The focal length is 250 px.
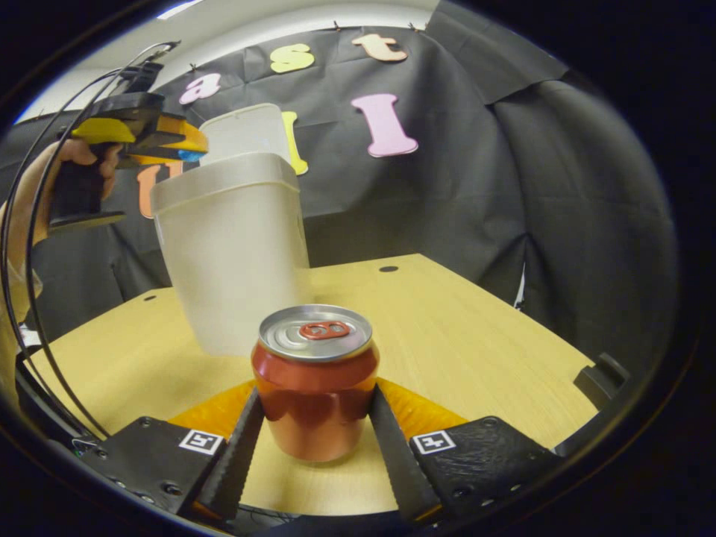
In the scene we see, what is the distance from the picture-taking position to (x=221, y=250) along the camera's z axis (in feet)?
0.823

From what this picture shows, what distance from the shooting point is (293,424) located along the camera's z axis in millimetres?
91

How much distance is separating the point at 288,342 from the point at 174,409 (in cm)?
23.2

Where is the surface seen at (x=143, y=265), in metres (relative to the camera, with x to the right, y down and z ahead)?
(-0.961, -0.026, 0.757)

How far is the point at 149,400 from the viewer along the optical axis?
0.162 m

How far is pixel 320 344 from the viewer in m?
0.098

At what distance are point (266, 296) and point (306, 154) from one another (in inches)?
25.16

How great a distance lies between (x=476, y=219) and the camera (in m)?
0.727

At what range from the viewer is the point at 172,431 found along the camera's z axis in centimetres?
4.7

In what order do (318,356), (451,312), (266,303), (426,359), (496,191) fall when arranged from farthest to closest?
1. (496,191)
2. (451,312)
3. (266,303)
4. (426,359)
5. (318,356)

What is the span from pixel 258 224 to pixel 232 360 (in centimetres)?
21.8

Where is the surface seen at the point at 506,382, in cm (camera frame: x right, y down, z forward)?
(16.2, 12.8, 18.4)

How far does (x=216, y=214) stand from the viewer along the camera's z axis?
0.237m

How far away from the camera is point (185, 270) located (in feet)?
0.825

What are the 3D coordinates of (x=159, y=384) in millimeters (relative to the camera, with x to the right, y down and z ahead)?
(-260, 180, 200)

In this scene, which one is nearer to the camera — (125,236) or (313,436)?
(313,436)

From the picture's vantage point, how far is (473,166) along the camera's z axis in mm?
683

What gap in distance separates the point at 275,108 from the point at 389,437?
55.4 centimetres

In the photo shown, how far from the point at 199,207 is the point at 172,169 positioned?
839mm

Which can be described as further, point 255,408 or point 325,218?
point 325,218

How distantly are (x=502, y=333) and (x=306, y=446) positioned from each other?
29.2 centimetres

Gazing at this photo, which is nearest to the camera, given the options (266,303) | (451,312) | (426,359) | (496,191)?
(426,359)

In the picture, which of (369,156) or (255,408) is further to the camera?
(369,156)
